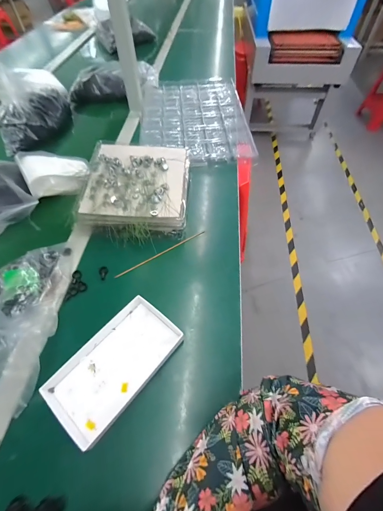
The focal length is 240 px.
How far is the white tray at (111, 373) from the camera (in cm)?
34.4
